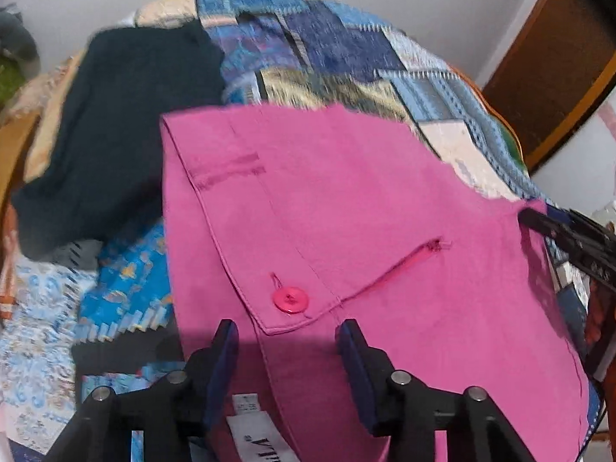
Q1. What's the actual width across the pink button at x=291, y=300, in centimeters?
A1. The pink button at x=291, y=300: about 1.7 cm.

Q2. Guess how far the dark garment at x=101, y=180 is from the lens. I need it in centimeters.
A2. Around 17.7 cm.

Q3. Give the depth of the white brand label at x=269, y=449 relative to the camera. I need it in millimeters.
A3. 80 mm or so.

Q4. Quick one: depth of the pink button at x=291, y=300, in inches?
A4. 4.8 in, roughly.

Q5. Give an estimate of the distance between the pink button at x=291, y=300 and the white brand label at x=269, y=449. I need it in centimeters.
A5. Around 6.6 cm.

